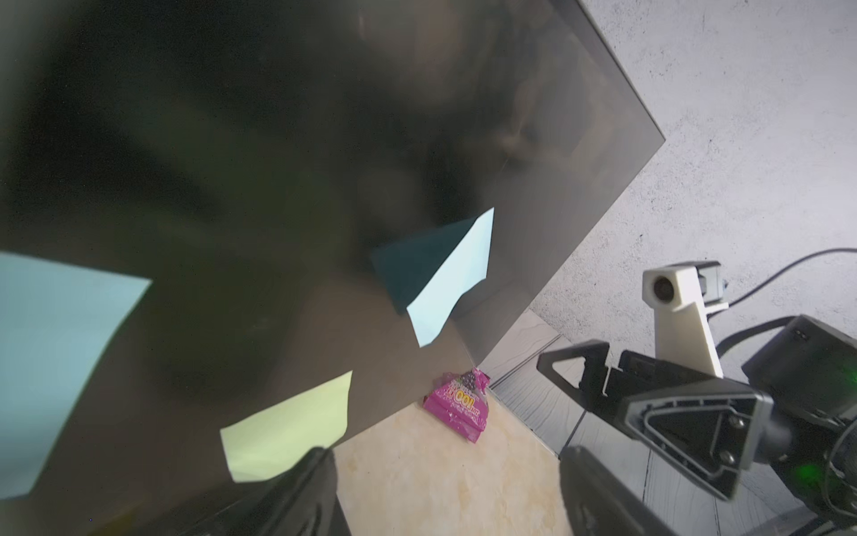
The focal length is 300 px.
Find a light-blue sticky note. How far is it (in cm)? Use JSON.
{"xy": [462, 270], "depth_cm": 20.3}
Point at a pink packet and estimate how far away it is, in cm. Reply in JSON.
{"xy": [456, 403], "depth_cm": 57.8}
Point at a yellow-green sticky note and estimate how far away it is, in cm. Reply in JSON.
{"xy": [266, 443], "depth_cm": 18.9}
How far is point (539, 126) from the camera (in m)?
0.150
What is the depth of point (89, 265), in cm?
7.3
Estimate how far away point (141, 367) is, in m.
0.100
